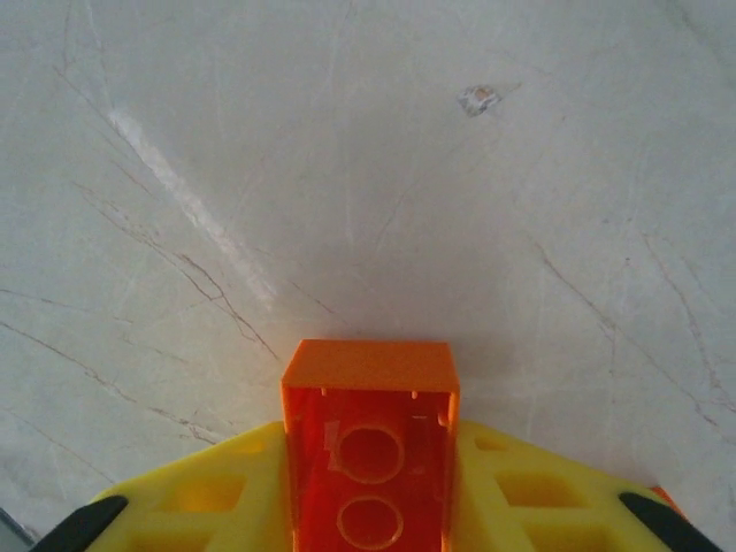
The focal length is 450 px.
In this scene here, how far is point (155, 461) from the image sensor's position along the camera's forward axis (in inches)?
4.59

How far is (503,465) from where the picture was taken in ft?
0.234

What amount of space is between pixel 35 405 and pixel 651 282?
15.0cm

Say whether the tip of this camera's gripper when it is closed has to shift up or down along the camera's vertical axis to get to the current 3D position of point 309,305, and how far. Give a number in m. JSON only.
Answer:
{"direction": "up", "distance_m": 0.029}

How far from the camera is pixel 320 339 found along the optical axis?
0.102m

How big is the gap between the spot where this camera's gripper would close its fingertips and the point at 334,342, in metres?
0.024

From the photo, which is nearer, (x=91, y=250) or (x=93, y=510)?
(x=93, y=510)

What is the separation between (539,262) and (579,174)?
0.063ft

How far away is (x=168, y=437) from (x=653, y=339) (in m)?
0.117

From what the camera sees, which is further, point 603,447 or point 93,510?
point 603,447

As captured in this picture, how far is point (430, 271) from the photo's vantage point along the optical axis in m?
0.098

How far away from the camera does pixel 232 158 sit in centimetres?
9.5

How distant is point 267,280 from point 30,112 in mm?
62

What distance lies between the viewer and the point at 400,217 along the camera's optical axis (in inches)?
3.75

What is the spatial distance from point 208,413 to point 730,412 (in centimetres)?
12.2

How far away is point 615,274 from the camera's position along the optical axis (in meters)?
0.095

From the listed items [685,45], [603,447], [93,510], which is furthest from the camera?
[603,447]

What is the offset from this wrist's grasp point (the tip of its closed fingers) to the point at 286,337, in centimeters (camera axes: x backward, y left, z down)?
(-1.2, 1.9, -2.1)

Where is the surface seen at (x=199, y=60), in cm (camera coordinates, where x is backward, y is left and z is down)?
(-9.0, 3.3, -4.4)

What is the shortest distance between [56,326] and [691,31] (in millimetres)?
148

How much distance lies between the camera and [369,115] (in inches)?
3.56

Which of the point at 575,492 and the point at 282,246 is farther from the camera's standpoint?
the point at 282,246

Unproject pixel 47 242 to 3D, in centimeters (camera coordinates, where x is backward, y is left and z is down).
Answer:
(-10.3, 7.3, -0.8)

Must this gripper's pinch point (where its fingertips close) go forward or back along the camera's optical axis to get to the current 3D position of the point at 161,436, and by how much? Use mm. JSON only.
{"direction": "forward", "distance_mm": 21}

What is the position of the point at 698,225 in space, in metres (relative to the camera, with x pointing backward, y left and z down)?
(-0.091, -0.068, -0.011)

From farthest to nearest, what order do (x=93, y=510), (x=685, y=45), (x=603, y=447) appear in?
(x=603, y=447)
(x=685, y=45)
(x=93, y=510)

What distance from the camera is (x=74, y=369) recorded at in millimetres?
111
